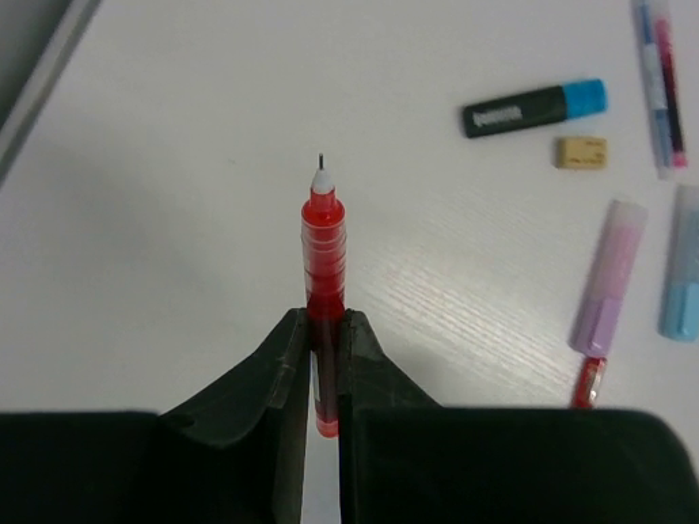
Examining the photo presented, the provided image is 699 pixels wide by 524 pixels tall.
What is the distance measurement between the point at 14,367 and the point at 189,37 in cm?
25.8

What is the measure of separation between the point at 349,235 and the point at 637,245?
8.44 inches

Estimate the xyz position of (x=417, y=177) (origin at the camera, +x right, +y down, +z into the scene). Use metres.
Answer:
(0.049, -0.061, 0.385)

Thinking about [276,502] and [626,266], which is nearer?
[276,502]

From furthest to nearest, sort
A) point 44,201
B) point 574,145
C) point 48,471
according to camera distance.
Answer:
point 574,145 > point 44,201 > point 48,471

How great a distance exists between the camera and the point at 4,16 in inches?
16.14

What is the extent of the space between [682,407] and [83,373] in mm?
448

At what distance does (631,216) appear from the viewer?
0.392 m

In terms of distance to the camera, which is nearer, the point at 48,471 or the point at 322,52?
the point at 48,471

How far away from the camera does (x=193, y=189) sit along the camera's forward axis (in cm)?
37.0

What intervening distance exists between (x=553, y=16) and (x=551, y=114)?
78 mm

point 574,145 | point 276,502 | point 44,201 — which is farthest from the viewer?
point 574,145

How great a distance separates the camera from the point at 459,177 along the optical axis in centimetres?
38.9

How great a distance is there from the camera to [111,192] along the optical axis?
0.364 metres

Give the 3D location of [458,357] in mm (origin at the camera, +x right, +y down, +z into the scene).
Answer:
(80, 70, 391)

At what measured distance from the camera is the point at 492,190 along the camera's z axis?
1.284ft

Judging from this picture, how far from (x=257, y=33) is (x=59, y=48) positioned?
0.470 feet

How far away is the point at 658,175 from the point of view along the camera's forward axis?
0.404 metres

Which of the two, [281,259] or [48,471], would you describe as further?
[281,259]

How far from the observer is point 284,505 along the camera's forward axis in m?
0.084

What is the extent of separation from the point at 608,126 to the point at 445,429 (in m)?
0.426

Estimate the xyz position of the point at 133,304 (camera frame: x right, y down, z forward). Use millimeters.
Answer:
(-150, 30, 367)

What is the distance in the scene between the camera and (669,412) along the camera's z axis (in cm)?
41.0
